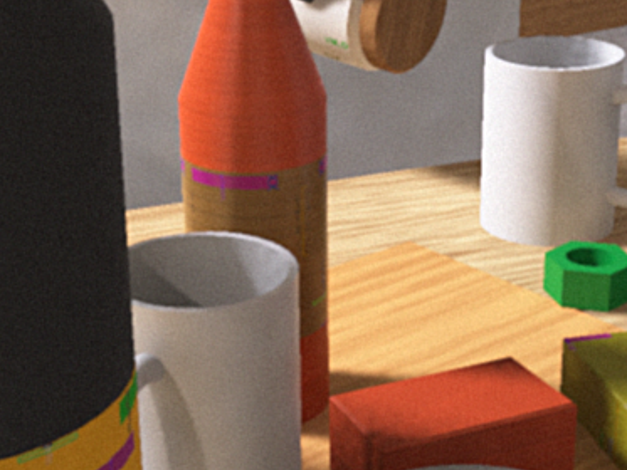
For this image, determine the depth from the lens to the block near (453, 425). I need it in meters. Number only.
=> 0.513
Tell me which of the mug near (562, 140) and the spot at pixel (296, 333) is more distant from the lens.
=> mug near (562, 140)
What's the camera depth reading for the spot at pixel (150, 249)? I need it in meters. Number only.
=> 0.490
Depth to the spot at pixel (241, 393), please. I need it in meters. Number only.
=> 0.450
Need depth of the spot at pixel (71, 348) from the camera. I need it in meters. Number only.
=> 0.273
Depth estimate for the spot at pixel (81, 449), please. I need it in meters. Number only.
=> 0.282
